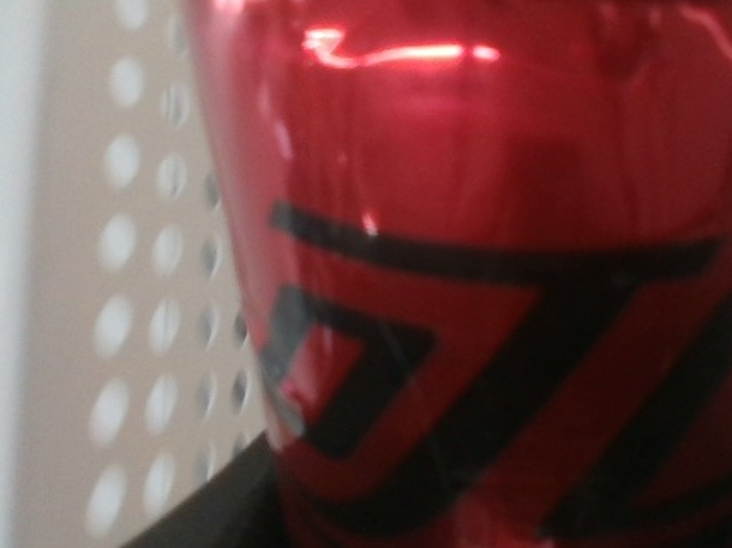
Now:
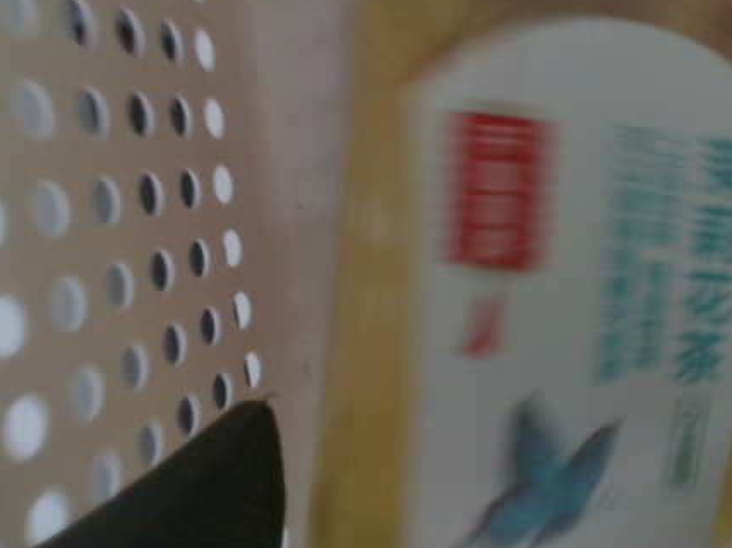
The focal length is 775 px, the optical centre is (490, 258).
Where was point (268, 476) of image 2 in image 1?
on the gripper
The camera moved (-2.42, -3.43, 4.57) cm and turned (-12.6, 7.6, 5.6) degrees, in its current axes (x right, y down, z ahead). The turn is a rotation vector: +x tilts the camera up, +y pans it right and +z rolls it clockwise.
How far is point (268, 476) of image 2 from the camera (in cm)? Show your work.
Same point in image 1: it moves with the camera, so can't triangulate
Depth ≈ 11.5 cm
